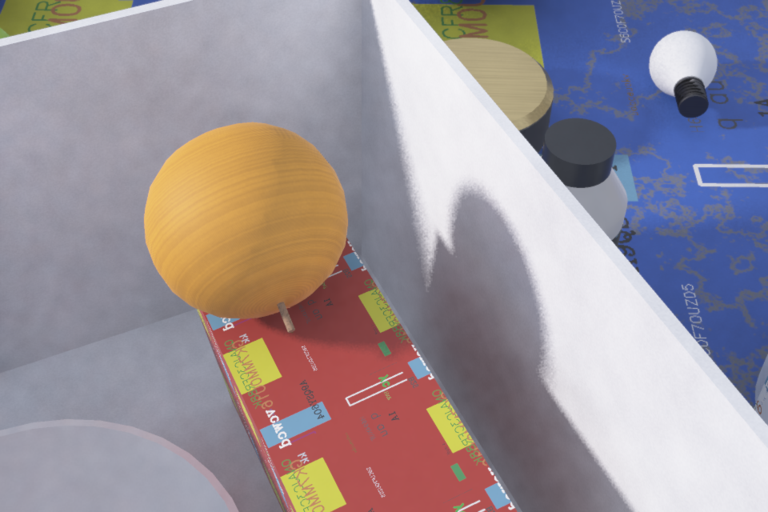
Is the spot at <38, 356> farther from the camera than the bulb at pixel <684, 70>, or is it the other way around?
the bulb at pixel <684, 70>

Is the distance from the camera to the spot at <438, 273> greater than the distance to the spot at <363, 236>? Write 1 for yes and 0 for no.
0

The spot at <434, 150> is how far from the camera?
roughly 16.9 inches

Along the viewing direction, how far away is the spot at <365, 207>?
roughly 20.9 inches

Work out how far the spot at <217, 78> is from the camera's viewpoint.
roughly 17.6 inches

